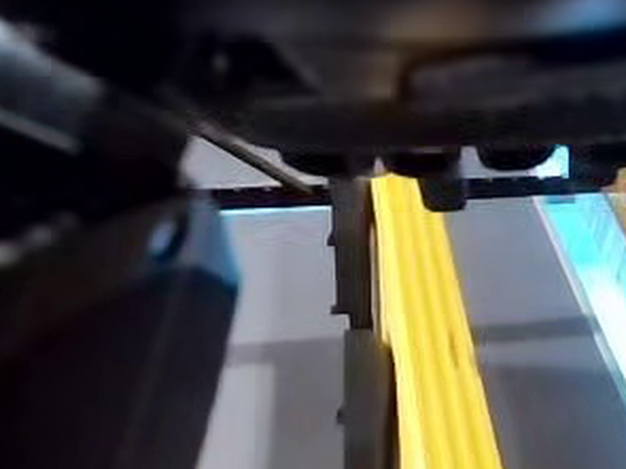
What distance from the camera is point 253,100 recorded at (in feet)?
0.21

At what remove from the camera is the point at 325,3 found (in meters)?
0.05

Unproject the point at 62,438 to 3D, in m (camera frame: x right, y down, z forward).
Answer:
(-0.021, 0.018, 0.057)

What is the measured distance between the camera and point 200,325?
0.219 ft

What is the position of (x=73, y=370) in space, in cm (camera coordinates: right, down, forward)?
(-2.0, 1.2, 5.7)

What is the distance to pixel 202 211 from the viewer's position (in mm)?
66

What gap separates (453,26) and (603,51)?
0.045 ft

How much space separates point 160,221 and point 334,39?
2.2 centimetres

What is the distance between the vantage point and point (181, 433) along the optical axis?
0.07 m

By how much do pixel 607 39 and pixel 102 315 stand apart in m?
0.05

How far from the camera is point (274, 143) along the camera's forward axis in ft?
0.24

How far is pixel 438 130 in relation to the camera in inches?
2.77

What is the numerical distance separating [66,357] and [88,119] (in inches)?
0.83

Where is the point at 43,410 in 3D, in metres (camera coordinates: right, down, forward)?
(-0.022, 0.015, 0.056)

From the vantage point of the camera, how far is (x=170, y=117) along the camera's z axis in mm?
66

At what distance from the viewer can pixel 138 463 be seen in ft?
0.21
